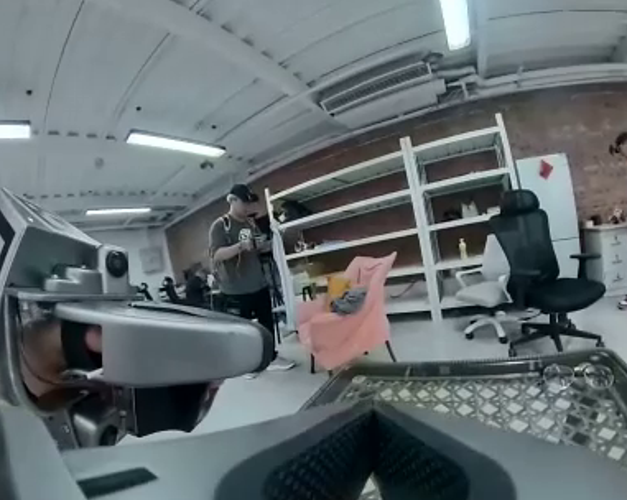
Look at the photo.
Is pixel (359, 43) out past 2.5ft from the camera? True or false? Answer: true
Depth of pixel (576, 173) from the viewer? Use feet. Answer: roughly 5.1ft
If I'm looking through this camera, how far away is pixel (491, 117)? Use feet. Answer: roughly 6.7ft
